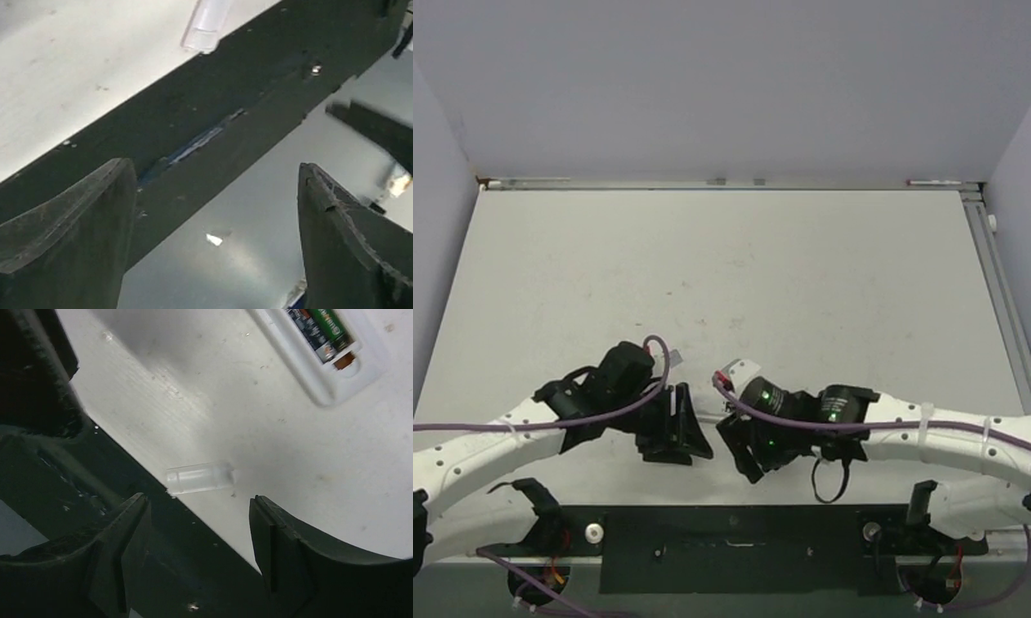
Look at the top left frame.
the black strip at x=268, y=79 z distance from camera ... 13 inches
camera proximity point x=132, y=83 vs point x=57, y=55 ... Point x=57, y=55
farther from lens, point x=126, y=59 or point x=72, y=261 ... Point x=126, y=59
